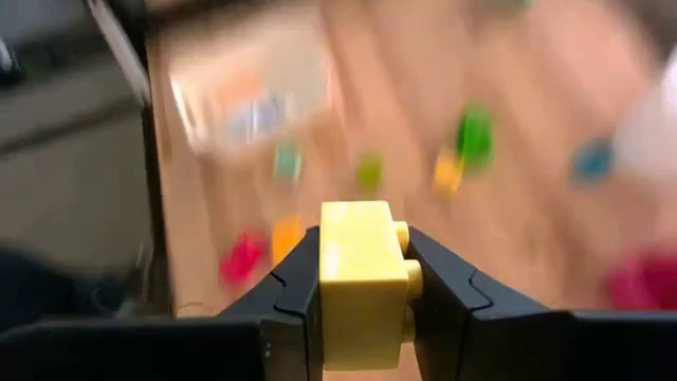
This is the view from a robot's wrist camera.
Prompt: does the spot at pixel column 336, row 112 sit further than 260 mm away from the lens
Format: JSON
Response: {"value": true}

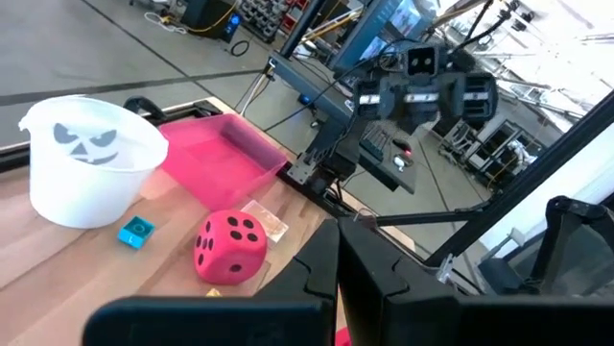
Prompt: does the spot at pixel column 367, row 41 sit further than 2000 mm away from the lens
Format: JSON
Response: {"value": false}

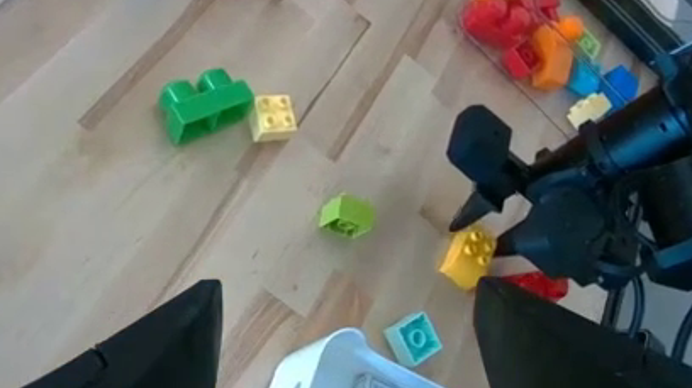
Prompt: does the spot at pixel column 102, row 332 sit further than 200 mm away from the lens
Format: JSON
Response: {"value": true}

